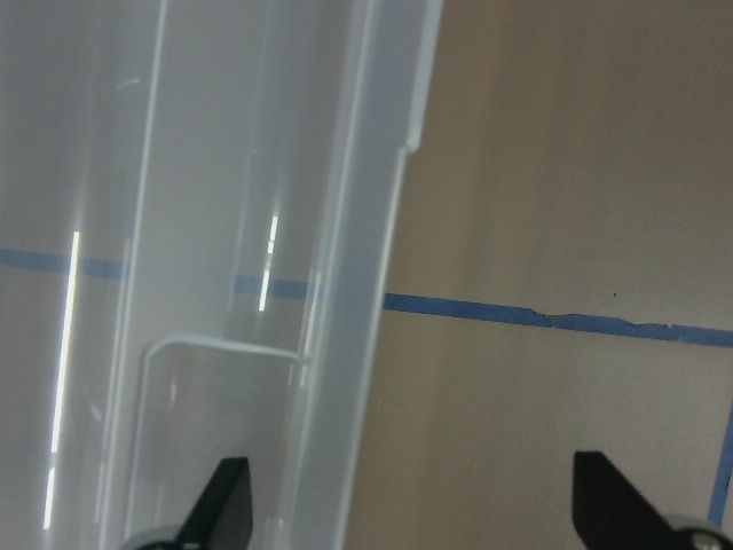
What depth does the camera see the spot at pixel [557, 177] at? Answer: Approx. 302 millimetres.
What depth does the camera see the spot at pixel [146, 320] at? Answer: Approx. 306 millimetres.
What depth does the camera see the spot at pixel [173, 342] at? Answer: Approx. 307 millimetres.
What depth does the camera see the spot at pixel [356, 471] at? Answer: Approx. 320 millimetres.
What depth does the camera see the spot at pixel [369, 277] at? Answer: Approx. 306 millimetres.
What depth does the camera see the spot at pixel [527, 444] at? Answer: Approx. 321 millimetres.
